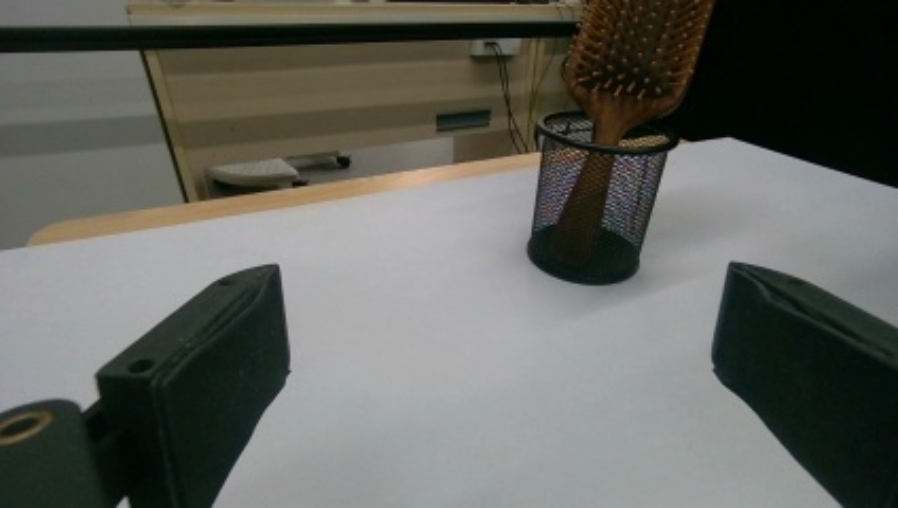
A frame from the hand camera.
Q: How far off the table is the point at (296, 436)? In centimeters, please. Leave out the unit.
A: 0.0
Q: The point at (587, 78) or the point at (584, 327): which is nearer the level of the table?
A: point at (584, 327)
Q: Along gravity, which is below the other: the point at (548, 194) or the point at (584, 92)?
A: point at (548, 194)
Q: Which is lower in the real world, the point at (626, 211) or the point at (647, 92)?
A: point at (626, 211)
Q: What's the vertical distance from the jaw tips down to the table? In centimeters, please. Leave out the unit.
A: 11.3
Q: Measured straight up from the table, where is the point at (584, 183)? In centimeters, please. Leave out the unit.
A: 7.1
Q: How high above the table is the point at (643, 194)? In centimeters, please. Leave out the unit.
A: 6.5
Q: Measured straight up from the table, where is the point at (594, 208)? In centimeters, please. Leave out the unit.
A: 5.6
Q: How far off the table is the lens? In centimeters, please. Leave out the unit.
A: 17.7
